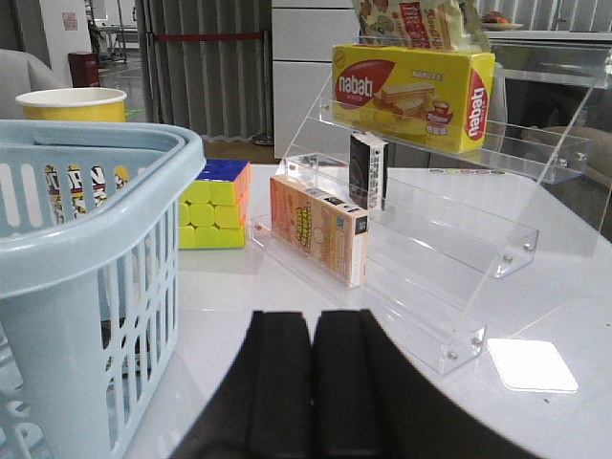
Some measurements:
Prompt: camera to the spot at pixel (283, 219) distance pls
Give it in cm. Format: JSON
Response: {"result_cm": 56.8}

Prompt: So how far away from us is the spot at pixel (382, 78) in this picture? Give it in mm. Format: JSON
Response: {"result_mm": 508}

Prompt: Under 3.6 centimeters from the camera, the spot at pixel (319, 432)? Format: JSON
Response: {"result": false}

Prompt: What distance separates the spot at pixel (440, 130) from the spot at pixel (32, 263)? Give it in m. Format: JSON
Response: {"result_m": 0.382}

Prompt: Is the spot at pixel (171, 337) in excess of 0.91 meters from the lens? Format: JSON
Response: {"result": false}

